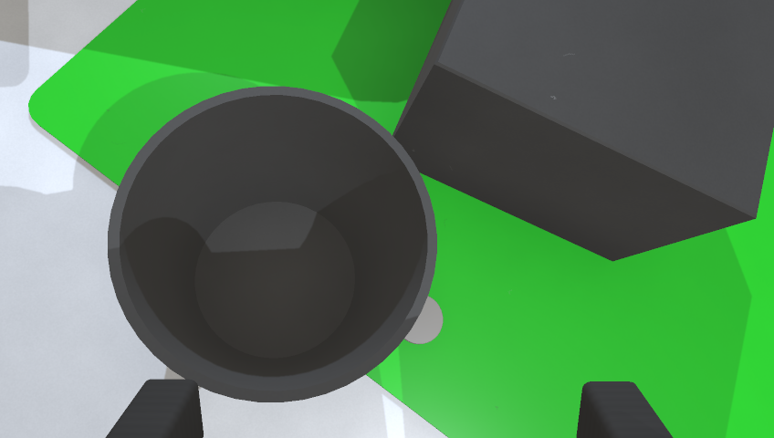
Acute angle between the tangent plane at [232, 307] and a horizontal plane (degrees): 0
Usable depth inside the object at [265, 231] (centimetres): 8.0
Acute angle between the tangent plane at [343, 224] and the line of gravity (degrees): 15
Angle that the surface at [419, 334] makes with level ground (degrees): 0
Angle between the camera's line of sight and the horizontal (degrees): 72
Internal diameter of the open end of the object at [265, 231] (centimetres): 8.1
